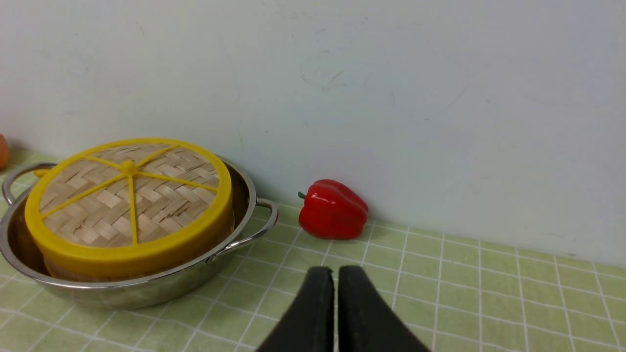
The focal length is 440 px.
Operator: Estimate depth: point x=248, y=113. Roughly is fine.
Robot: 0.61 meters
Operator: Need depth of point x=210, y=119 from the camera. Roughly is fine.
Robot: 0.63 meters
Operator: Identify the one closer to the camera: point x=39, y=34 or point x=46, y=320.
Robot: point x=46, y=320
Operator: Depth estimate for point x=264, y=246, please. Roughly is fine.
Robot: 0.58 meters
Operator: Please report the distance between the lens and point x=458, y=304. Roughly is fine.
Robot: 0.51 meters
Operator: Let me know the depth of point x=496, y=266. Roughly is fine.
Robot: 0.57 meters
